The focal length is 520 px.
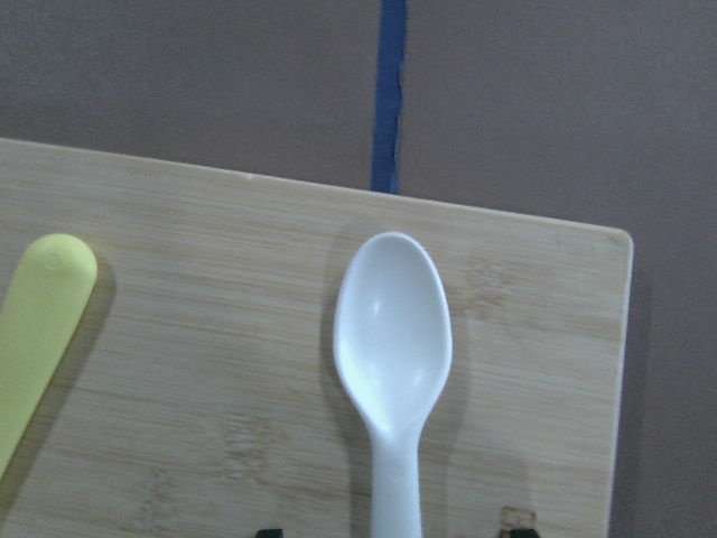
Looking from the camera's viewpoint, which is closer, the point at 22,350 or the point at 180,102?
the point at 22,350

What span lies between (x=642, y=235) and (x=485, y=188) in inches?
2.21

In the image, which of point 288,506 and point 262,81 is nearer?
point 288,506

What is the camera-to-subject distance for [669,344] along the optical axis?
0.18 meters

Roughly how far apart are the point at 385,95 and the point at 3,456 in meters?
0.18

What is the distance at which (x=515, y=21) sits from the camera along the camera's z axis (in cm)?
19.0

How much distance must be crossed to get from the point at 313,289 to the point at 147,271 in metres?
0.06

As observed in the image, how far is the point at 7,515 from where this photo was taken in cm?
16.9

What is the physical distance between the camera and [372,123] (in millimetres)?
187

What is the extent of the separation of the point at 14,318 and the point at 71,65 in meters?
0.10

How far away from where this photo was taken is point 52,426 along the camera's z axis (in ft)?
0.56

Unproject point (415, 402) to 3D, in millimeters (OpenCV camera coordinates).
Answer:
(17, 39, 156)

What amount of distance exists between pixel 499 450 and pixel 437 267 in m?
0.06

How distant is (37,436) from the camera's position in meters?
0.17

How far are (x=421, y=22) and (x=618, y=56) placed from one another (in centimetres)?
7.2

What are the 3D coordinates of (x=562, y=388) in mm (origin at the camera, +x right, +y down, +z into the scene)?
(66, 38, 168)

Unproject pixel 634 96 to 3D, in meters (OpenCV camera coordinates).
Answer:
(0.098, -0.062, 0.185)

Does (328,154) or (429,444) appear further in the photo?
(328,154)

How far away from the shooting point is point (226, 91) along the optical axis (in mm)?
190

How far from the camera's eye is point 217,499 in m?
0.17

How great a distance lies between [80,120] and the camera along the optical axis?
0.19 metres
